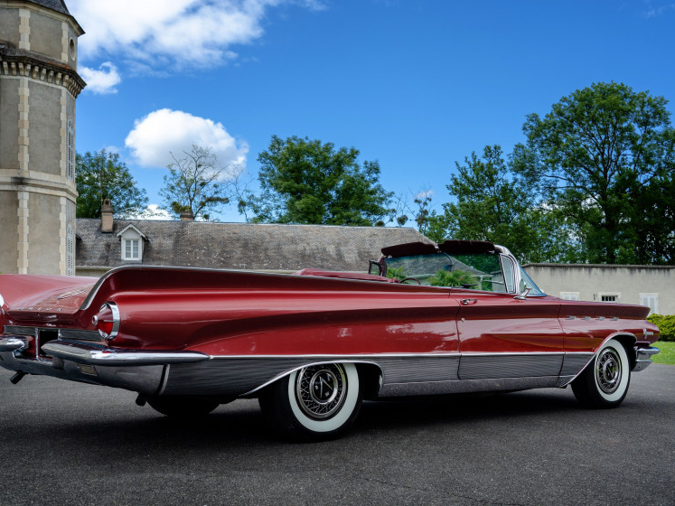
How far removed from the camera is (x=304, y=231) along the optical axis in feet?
125

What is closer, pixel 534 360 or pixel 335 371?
pixel 335 371

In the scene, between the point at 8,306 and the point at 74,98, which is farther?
the point at 74,98

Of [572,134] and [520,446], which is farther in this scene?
[572,134]

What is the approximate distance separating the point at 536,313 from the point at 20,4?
19121 millimetres

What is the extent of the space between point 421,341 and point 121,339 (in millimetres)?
1966

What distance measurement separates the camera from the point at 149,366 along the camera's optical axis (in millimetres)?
3492

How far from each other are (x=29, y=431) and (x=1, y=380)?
3.65 m

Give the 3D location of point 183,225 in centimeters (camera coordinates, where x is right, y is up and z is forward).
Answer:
(-842, 151, 3718)

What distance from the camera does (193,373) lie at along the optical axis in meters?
3.62

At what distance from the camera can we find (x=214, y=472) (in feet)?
11.3

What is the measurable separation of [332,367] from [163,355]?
1.13m

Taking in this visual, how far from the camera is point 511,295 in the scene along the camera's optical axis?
17.4 feet

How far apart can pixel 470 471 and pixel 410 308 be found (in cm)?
121

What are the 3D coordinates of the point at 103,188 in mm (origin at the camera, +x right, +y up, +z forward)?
(-16692, 4606, 48290)

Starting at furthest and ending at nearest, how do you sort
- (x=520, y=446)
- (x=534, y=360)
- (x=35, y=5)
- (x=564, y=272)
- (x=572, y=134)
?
(x=572, y=134) > (x=564, y=272) > (x=35, y=5) > (x=534, y=360) > (x=520, y=446)

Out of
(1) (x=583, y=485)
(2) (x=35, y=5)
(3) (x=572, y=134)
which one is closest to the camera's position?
(1) (x=583, y=485)

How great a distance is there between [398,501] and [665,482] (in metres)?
1.43

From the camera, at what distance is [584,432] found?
4731mm

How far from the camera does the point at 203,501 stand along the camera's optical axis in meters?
2.94

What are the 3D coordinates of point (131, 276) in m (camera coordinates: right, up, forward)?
(-1.08, -0.12, 3.55)

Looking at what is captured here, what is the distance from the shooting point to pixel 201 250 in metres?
35.0

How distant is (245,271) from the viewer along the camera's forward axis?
406cm
